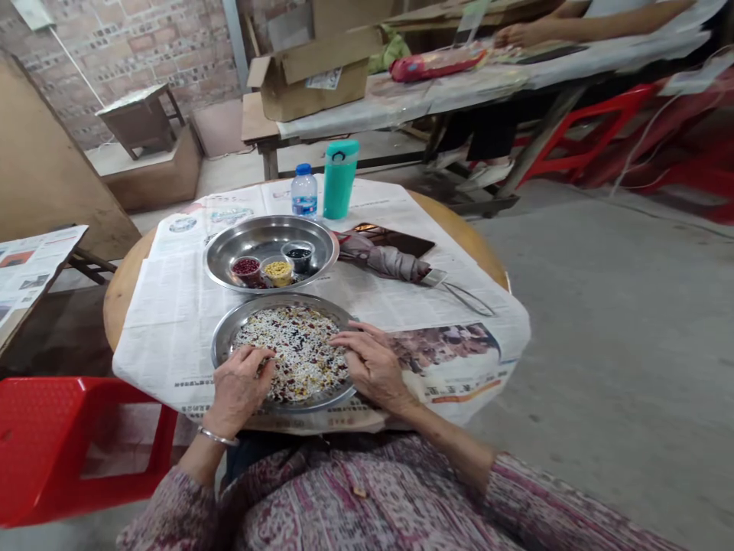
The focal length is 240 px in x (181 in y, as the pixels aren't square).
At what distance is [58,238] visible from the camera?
57.9 centimetres

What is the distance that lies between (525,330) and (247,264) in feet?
1.55

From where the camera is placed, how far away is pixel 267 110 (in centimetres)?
91.9

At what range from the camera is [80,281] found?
37.76 inches

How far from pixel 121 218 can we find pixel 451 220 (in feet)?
4.89

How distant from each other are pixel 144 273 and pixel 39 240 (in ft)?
2.63

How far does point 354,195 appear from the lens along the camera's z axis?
753 mm

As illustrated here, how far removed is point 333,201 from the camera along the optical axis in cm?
62.7

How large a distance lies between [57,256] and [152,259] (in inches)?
21.08

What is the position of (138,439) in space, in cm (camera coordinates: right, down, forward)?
(-69.9, 75.4, 57.1)

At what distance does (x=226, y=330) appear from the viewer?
38.3 centimetres

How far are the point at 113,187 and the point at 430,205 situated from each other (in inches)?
96.39

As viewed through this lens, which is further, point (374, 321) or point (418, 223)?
point (418, 223)

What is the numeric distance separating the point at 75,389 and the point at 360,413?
0.57 metres

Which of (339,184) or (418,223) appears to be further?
(418,223)

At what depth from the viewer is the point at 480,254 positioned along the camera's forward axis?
64.0 cm

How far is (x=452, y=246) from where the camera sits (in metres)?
0.64

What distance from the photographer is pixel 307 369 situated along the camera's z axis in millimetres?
390

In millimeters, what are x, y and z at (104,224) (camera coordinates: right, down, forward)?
(-1409, -419, 946)

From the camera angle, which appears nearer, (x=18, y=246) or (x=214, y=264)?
(x=214, y=264)

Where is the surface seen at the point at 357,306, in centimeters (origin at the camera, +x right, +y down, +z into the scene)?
(-1.5, 7.6, 50.4)
